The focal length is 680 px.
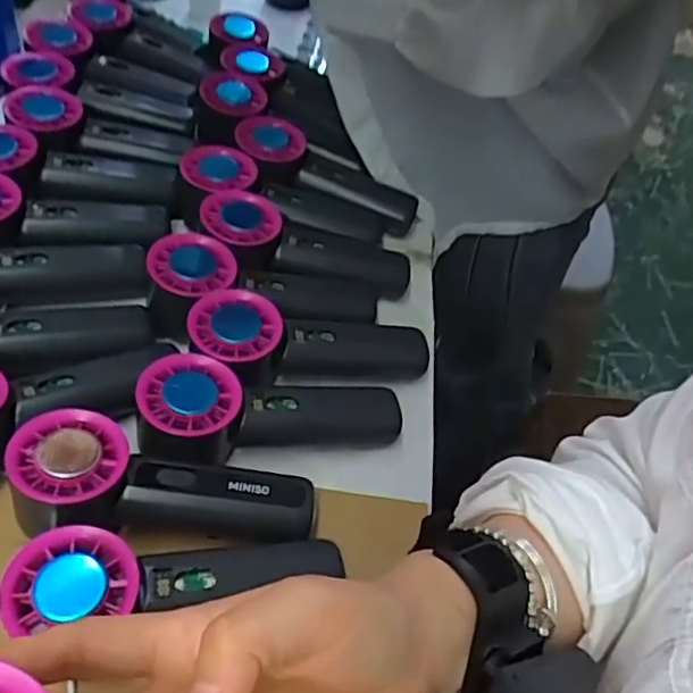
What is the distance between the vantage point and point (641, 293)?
5.320 feet

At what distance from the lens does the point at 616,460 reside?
0.357 m

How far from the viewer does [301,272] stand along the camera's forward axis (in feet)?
1.576

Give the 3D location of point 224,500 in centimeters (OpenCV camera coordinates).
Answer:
(-6.5, 8.1, 35.8)

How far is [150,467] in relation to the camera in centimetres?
35.5

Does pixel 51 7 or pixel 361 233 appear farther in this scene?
pixel 51 7

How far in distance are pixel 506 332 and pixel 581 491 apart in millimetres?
451

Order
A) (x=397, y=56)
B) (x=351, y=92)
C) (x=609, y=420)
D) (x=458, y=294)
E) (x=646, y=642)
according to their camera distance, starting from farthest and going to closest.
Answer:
(x=458, y=294), (x=351, y=92), (x=397, y=56), (x=609, y=420), (x=646, y=642)

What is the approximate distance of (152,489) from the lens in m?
0.351

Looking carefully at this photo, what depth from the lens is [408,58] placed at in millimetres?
434

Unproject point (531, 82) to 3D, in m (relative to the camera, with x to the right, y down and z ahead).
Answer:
(0.116, -0.166, 0.425)

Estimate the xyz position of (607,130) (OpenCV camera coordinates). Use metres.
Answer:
(0.209, -0.173, 0.542)

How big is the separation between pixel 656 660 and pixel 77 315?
1.233 feet

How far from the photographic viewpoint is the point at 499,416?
2.874ft

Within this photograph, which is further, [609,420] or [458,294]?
[458,294]

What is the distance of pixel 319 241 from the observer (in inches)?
19.53

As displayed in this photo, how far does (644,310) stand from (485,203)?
3.747 feet

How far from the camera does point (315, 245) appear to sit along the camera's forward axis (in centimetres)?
49.3

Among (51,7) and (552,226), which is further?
(51,7)

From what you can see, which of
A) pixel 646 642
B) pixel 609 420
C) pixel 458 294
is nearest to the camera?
pixel 646 642

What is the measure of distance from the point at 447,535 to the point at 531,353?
622 millimetres

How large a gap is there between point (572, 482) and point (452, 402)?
21.76 inches
